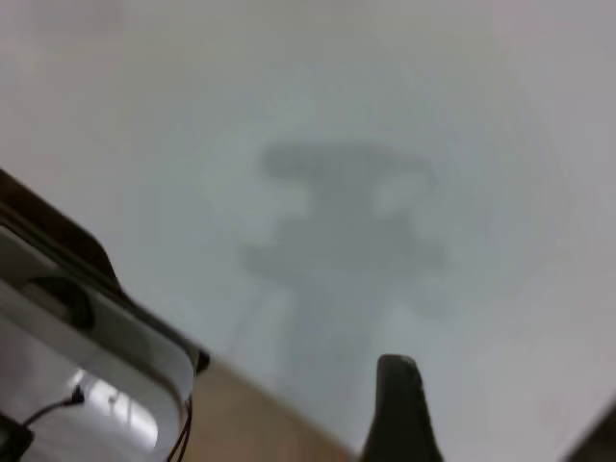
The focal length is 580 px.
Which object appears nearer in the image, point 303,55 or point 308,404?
point 303,55

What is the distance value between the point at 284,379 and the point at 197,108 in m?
0.23

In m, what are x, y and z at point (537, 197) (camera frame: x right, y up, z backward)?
(0.192, 0.031, -0.482)

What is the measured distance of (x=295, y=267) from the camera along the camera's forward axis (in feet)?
1.57

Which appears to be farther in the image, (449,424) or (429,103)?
(449,424)

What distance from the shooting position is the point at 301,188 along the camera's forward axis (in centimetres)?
47.0

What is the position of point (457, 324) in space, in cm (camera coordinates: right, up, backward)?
(13.0, -7.5, -49.5)

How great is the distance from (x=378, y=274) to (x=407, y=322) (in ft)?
0.16

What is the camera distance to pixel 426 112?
46.7 centimetres

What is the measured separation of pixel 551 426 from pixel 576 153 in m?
0.24

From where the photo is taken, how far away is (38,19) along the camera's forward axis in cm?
44.2

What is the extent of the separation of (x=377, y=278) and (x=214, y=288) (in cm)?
13.5

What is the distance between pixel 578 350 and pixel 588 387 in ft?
0.12

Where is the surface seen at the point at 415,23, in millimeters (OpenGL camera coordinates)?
(87, 165, -456)

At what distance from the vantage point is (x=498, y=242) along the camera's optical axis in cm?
48.6

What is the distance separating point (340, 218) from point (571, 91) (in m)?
0.21

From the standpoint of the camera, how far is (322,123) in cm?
46.4

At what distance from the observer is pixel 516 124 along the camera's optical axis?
47.2 cm

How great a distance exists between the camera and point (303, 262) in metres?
0.48

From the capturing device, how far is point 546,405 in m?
0.51

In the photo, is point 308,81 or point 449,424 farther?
point 449,424
